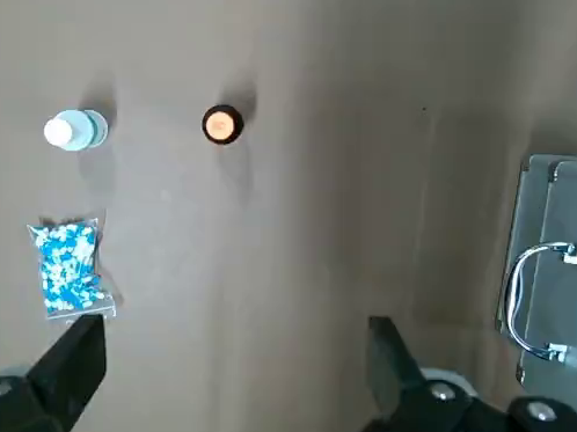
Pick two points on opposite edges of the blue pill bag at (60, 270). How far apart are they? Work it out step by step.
Physical span ≈ 7.8 cm
Opposite edges: (39, 275), (99, 264)
Apparent span = √((99 − 39)² + (275 − 264)²) = 61 px
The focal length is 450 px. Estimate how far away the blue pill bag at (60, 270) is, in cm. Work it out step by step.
Distance from the camera = focal length × physical span ÷ apparent span = 450 × 7.8 ÷ 61 = 57.5 cm
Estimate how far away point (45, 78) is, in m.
0.551
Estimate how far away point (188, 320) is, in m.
0.602
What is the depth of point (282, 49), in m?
0.554
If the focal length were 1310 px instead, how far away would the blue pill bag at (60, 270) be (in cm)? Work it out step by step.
Distance from the camera = focal length × physical span ÷ apparent span = 1310 × 7.8 ÷ 61 = 167.5 cm
